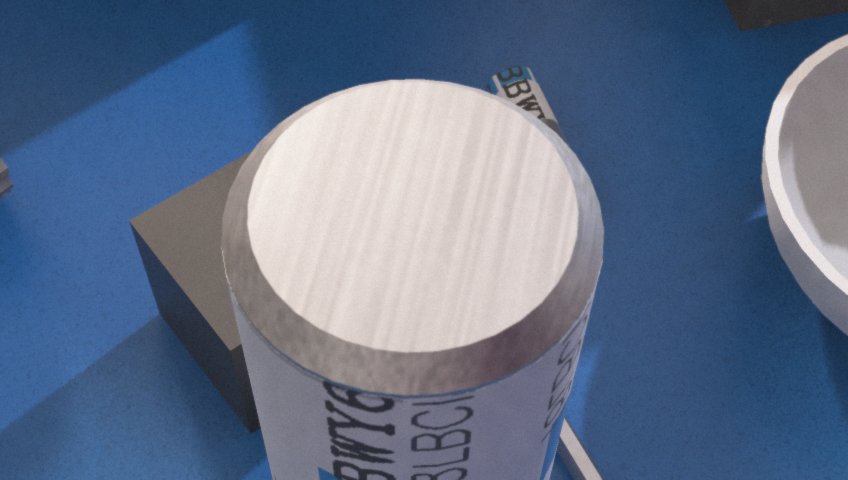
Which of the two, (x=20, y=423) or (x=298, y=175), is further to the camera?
(x=20, y=423)

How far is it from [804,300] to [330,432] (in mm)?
184

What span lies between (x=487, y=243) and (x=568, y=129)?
0.189 metres

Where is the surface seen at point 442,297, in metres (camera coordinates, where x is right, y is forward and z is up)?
(0.002, 0.159, -0.007)

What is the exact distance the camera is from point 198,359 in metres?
0.299

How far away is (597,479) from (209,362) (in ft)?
0.310

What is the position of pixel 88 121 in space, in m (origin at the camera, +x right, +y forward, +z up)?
(-0.095, 0.347, 0.033)

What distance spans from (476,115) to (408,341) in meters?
0.038

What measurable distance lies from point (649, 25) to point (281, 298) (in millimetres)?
239

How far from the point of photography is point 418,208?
16.7 cm

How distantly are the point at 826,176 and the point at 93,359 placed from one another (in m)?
0.196

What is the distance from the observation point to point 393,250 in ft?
0.535

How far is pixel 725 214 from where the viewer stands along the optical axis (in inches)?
13.04

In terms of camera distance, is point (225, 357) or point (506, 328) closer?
point (506, 328)

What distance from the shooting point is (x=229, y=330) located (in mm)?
262

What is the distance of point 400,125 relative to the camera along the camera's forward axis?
175 mm

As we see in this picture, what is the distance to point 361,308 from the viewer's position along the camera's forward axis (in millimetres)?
158

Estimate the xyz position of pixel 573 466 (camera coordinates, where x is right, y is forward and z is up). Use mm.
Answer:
(35, 285, -53)

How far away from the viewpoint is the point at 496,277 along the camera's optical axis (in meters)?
0.161

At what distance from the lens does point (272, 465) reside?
0.210 metres

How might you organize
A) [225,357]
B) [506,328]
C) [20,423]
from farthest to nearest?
[20,423], [225,357], [506,328]

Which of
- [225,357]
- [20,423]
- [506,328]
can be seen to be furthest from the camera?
[20,423]
